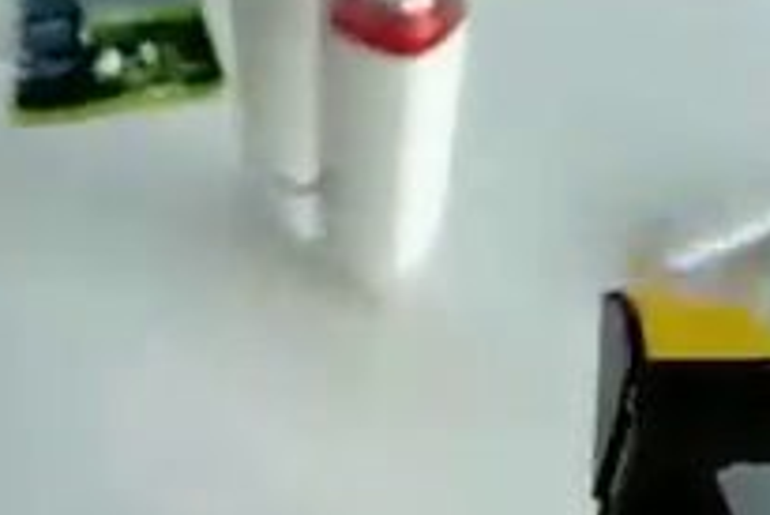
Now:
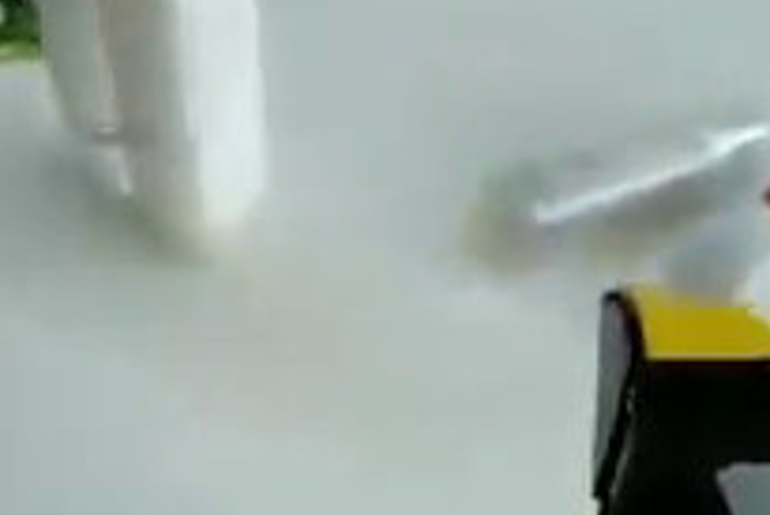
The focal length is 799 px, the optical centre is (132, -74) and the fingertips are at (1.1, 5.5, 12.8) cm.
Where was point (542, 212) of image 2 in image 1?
[674, 259]
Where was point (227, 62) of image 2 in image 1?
[435, 133]
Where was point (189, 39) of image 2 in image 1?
[412, 118]
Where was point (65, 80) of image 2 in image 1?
[256, 135]
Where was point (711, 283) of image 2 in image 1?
out of view
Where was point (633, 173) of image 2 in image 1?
[744, 223]
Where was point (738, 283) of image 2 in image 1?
out of view
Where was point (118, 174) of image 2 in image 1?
[301, 221]
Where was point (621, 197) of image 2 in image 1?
[734, 245]
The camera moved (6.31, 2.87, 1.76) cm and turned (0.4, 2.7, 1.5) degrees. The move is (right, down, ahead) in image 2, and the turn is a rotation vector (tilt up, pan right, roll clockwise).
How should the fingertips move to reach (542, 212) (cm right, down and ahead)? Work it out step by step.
Same point in image 1: (674, 259)
Lens distortion: too large to triangulate
Depth by eye ≈ 22.0 cm
Right of the camera ≈ 13.1 cm
Down from the camera ≈ 9.1 cm
From the fingertips = (right, down, depth) − fingertips = (13.1, 9.1, 22.0) − (1.1, 5.5, 12.8) = (12.0, 3.6, 9.2) cm
Between the fingers? no
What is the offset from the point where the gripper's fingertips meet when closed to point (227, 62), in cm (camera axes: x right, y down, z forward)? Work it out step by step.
Same point in image 1: (435, 133)
Lens distortion: too large to triangulate
Depth by eye ≈ 23.5 cm
Right of the camera = (x − centre x) × depth ÷ focal length = (227 − 132) × 23.5 ÷ 799 = 2.8 cm
Down from the camera = (y − centre y) × depth ÷ focal length = (62 − (-74)) × 23.5 ÷ 799 = 4.0 cm
From the fingertips = (right, down, depth) − fingertips = (2.8, 4.0, 23.5) − (1.1, 5.5, 12.8) = (1.7, -1.5, 10.7) cm
Between the fingers? no
